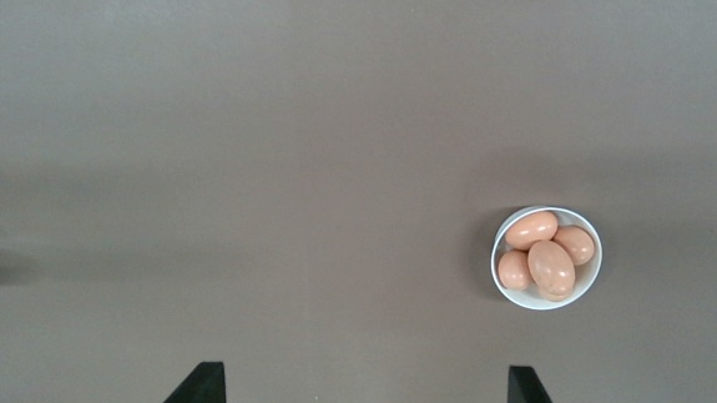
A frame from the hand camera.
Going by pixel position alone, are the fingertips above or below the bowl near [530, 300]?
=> Below
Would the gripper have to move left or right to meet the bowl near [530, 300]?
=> Right
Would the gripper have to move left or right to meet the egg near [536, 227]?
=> Right
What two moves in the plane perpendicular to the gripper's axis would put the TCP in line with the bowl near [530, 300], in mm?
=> Right: 156 millimeters and down: 94 millimeters
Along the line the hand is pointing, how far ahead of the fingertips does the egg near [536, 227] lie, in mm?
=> Roughly 350 millimeters
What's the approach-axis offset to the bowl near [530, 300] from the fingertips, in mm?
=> Roughly 360 millimeters
